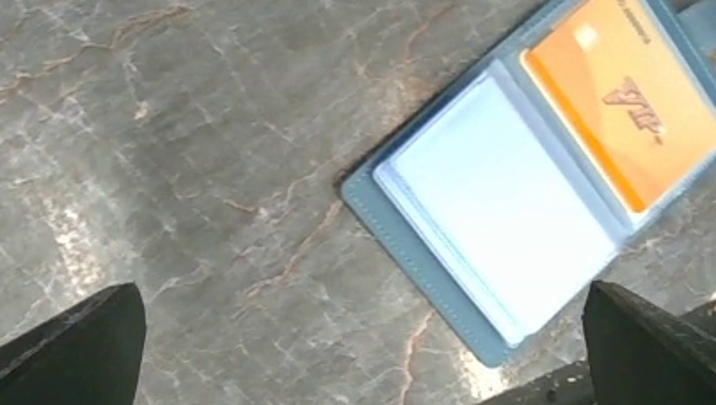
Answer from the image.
Based on this photo, what's the distance between the spot at (402, 178) and the spot at (233, 262)? [metres] No need to be exact.

Roughly 0.07 metres.

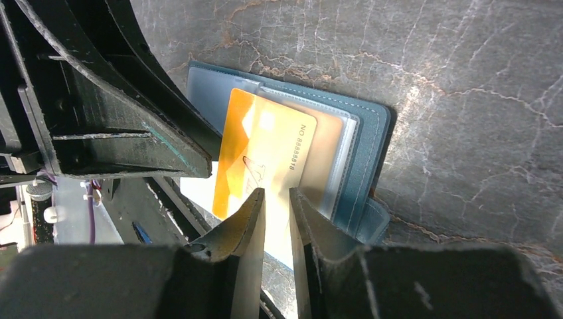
Based on this photo, what's the distance between the spot at (534, 124) and the spot at (399, 201)? [metres] No need to be exact.

Roughly 0.05 metres.

